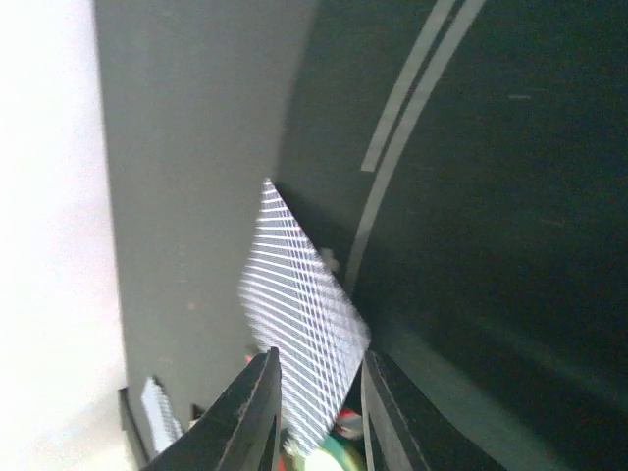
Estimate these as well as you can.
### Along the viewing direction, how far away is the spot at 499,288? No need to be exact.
8 cm

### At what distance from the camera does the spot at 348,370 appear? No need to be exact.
11 cm

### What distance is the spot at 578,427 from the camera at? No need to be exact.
7 cm

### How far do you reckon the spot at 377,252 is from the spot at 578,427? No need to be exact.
6 cm

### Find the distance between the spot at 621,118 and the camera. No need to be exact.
6 cm

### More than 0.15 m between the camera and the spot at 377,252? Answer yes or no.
No

